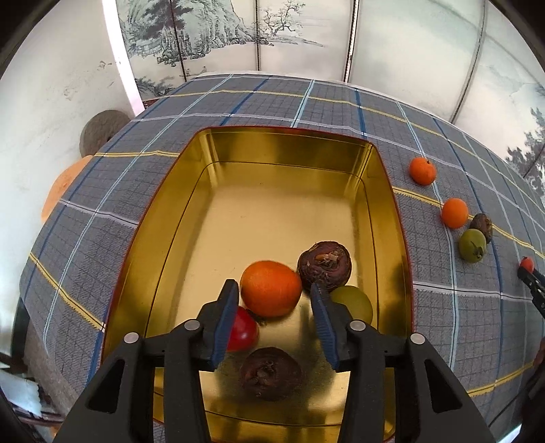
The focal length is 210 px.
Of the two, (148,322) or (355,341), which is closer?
(355,341)

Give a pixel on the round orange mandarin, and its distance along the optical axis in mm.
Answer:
(271, 288), 116 mm

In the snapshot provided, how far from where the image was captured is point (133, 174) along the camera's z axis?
0.736ft

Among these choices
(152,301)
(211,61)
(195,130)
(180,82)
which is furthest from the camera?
(180,82)

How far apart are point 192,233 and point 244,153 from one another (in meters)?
0.098

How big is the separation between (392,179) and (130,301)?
279 millimetres

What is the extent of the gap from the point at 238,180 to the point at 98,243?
6.85 inches

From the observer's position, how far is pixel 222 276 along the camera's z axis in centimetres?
15.5

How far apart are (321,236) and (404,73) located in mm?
813

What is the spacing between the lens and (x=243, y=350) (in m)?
0.126

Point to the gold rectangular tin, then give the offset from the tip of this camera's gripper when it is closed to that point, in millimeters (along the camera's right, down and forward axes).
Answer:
(286, 136), offset (13, -124, 54)

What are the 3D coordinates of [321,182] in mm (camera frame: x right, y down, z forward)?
(49, -48, 204)

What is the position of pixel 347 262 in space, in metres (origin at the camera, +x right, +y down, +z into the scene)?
(0.052, 0.022, 0.137)

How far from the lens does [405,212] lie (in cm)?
18.7

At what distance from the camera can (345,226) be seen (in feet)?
0.585

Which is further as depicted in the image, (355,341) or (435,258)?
(435,258)

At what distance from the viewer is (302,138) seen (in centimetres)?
18.3

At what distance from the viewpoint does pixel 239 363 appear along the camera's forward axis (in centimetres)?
12.1

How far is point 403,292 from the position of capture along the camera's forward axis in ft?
0.345
